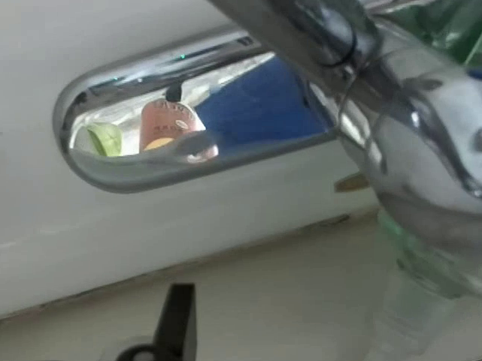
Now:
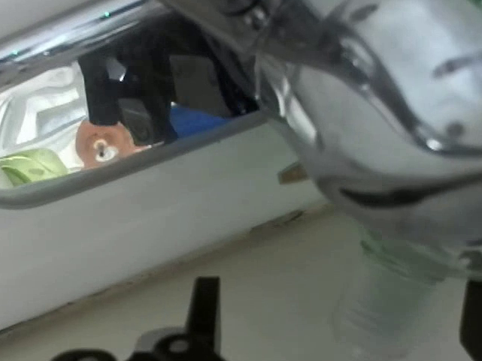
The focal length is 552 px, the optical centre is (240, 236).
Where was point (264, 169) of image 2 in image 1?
[324, 178]
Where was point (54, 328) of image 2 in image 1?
[129, 294]
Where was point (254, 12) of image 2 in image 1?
[345, 67]
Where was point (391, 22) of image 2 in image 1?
[453, 99]
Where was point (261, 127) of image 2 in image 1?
[330, 143]
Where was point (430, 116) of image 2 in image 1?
[478, 173]
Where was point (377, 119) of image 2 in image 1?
[438, 167]
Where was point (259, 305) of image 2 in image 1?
[306, 292]
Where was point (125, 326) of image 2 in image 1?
hidden
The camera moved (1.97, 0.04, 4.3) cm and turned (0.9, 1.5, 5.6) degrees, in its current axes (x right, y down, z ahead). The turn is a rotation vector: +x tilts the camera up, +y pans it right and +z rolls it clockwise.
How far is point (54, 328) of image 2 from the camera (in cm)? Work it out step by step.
Match in image 1: (129, 294)
Lens distortion: small
Without the rotation = (129, 294) rotated by (-0.9, -1.5, -5.6) degrees = (120, 314)
Shift in x = 120 - 54 = 66 px
Pixels from centre = 120 - 240 = -120 px
Depth = (focal length * move right - pixels from centre * move ahead) / shift = (552 * 1.97 - (-120) * 4.3) / 66 = (1087.44 - (-516)) / 66 = 1603.44 / 66 = 24.3 cm
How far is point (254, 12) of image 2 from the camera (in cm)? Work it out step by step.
Match in image 1: (345, 67)
Lens distortion: small
Without the rotation = (345, 67) rotated by (-0.9, -1.5, -5.6) degrees = (313, 68)
Shift in x = 313 - 254 = 59 px
Pixels from centre = 313 - 240 = 73 px
Depth = (focal length * move right - pixels from centre * move ahead) / shift = (552 * 1.97 - 73 * 4.3) / 59 = (1087.44 - 313.9) / 59 = 773.54 / 59 = 13.1 cm
